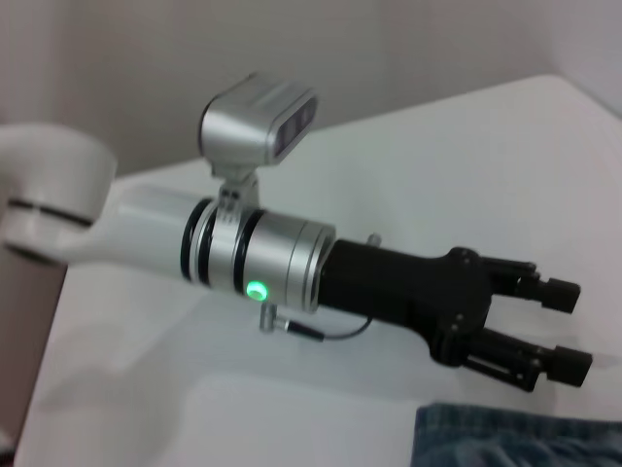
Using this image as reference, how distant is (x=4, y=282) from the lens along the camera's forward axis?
3.426ft

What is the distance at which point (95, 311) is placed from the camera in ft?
1.687

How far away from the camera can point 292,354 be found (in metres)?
0.439

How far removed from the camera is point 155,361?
18.05 inches

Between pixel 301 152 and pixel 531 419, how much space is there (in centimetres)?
37.8

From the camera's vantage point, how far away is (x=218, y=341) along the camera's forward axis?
18.24 inches

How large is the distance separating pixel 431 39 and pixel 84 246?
0.519 m

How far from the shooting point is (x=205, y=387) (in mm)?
430

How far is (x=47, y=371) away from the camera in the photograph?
0.471 metres

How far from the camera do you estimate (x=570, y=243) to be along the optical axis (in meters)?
0.479

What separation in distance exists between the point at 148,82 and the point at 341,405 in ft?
1.788

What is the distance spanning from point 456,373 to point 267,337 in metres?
0.144

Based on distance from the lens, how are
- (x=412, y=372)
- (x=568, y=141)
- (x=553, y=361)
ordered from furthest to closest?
1. (x=568, y=141)
2. (x=412, y=372)
3. (x=553, y=361)

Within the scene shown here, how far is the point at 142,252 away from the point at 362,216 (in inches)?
10.01

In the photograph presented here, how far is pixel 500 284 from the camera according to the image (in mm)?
360

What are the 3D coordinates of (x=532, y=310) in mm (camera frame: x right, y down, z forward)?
(157, 56, 434)

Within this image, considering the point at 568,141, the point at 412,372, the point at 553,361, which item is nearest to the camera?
the point at 553,361

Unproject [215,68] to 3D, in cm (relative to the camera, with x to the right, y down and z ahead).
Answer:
(-13.0, -21.2, 75.4)

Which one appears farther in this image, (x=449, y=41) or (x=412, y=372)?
(x=449, y=41)

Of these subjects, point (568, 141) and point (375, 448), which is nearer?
point (375, 448)

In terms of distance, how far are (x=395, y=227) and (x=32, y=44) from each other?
0.493m

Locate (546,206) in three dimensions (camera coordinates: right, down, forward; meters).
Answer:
(0.200, -0.025, 0.517)
